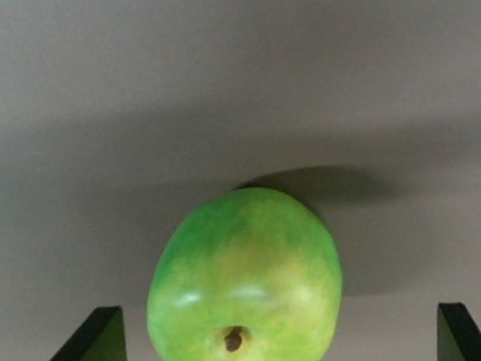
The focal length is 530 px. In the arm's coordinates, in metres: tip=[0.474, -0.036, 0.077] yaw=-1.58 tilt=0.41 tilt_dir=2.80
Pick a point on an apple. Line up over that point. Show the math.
Apple: at (245, 297)
Spot straight below the gripper: (316, 161)
Gap right in the image ≈ -0.020 m
Gap up in the image ≈ -0.021 m
Image right, in the arm's axes = (cos(yaw), sin(yaw)) = (cos(-1.58), sin(-1.58)) = (-0.009, -1.000)
Image up, in the arm's axes = (-sin(yaw), cos(yaw)) = (1.000, -0.009)
Move = gap right * image right + gap up * image up = -0.020 * (-0.009, -1.000) + (-0.021) * (1.000, -0.009) = (-0.021, 0.020) m
Target = tip + move = (0.474, -0.036) + (-0.021, 0.020) = (0.453, -0.016) m
Distance to move = sqrt((-0.021)^2 + 0.020^2) = 0.029 m
Lined up before the move (within 0.02 m)? 0.029 >= 0.02, so no
